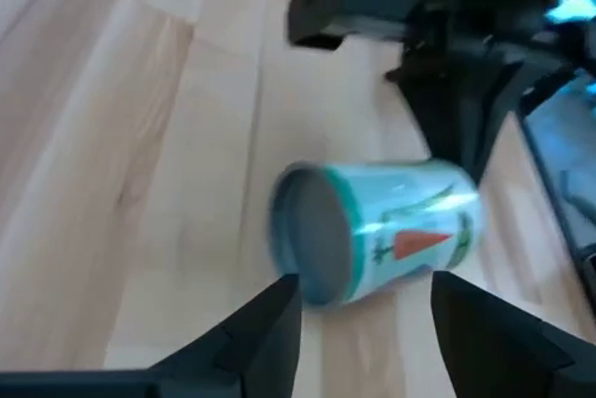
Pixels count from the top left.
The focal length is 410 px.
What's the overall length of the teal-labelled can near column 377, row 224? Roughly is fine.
Best guess, 10 cm.
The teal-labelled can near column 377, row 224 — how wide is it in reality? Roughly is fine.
5 cm, roughly.
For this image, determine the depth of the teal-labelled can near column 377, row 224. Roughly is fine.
Somewhere near 16 cm.
